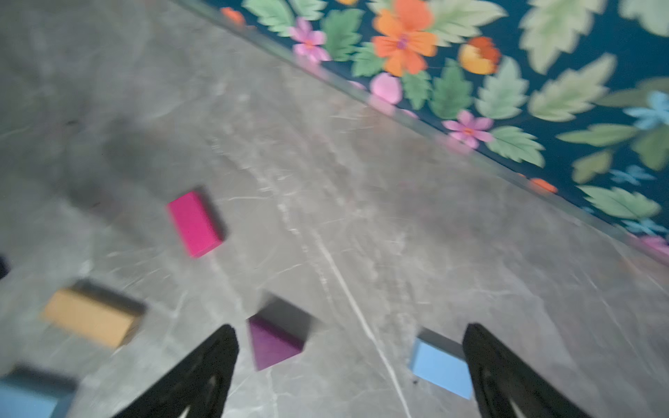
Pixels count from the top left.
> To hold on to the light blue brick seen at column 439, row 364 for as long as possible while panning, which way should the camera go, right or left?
Right.
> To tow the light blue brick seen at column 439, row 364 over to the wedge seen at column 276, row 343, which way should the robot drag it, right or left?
Left.
